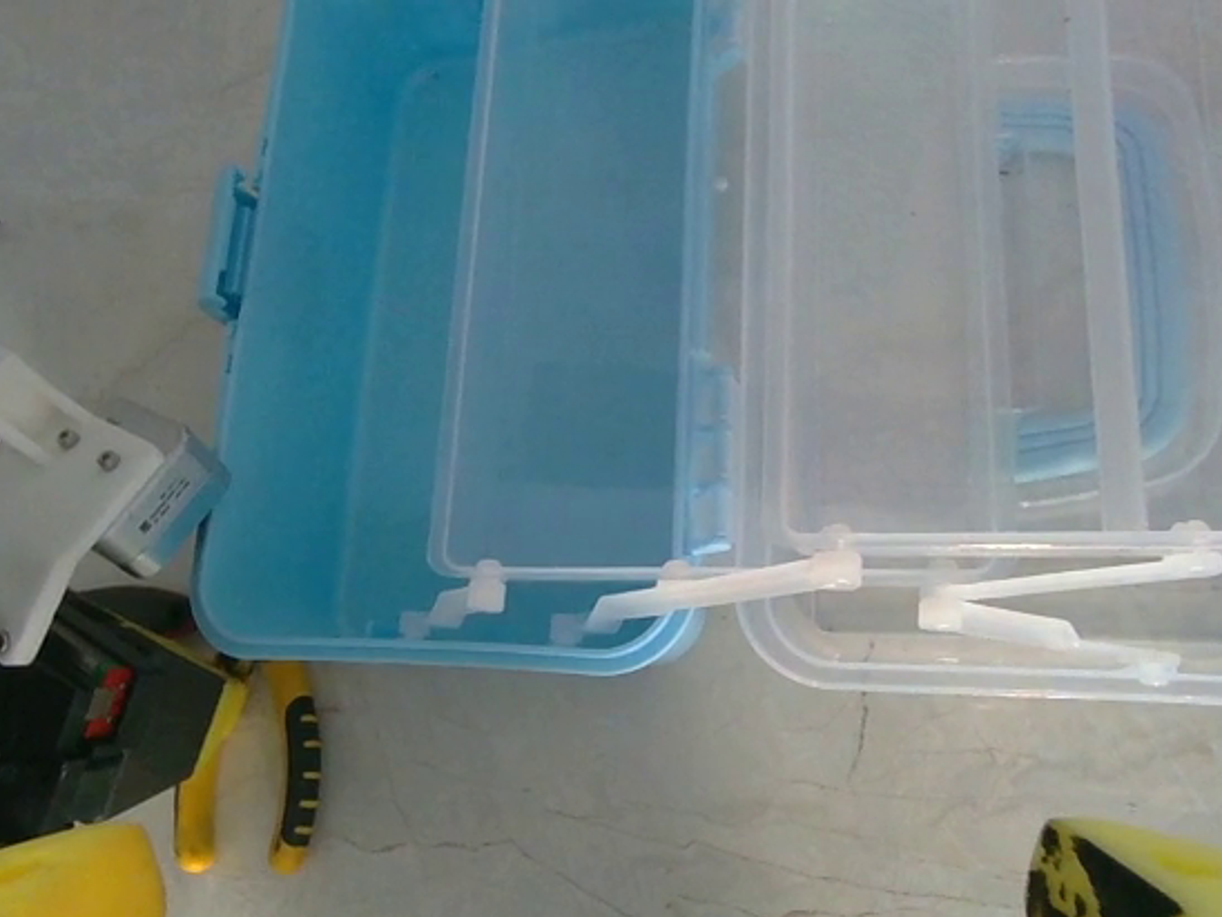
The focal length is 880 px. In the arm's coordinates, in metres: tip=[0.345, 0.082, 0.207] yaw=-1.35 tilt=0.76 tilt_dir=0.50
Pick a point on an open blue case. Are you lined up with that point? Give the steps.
Open blue case: at (322, 338)
Where the gripper would land if lowered straight down: (750, 810)
Offset right in the image ≈ -0.140 m
Offset up in the image ≈ 0.166 m
Image right, in the arm's axes = (cos(yaw), sin(yaw)) = (cos(-1.35), sin(-1.35)) = (0.219, -0.976)
Image up, in the arm's axes = (-sin(yaw), cos(yaw)) = (0.976, 0.219)
Move = offset right · image right + offset up · image up = -0.140 · (0.219, -0.976) + 0.166 · (0.976, 0.219) = (0.131, 0.173) m
New position = tip + move = (0.345, 0.082) + (0.131, 0.173) = (0.476, 0.255) m
Distance to move = √(0.131² + 0.173²) = 0.217 m
Lined up (within 0.02 m)? 0.217 ≥ 0.02, so no
